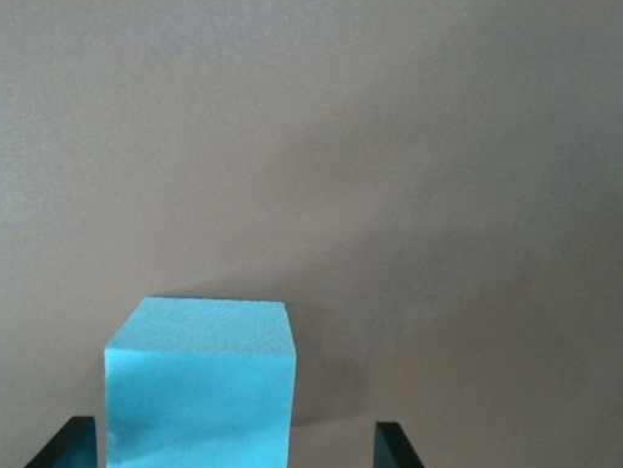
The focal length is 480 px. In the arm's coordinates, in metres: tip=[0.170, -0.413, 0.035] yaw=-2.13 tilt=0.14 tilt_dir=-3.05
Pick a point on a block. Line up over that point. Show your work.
Block: pixel (202, 408)
Where the gripper would land: (235, 444)
Error right in the image ≈ -0.010 m
Error up in the image ≈ 0.022 m
Image right, in the arm's axes = (cos(yaw), sin(yaw)) = (cos(-2.13), sin(-2.13)) = (-0.531, -0.848)
Image up, in the arm's axes = (-sin(yaw), cos(yaw)) = (0.848, -0.531)
Move = error right × image right + error up × image up = -0.010 × (-0.531, -0.848) + 0.022 × (0.848, -0.531) = (0.024, -0.003) m
Goal = tip + move = (0.170, -0.413) + (0.024, -0.003) = (0.194, -0.416) m
Distance to move = √(0.024² + (-0.003)²) = 0.024 m
Lined up to begin with (within 0.02 m)? 0.024 ≥ 0.02, so no
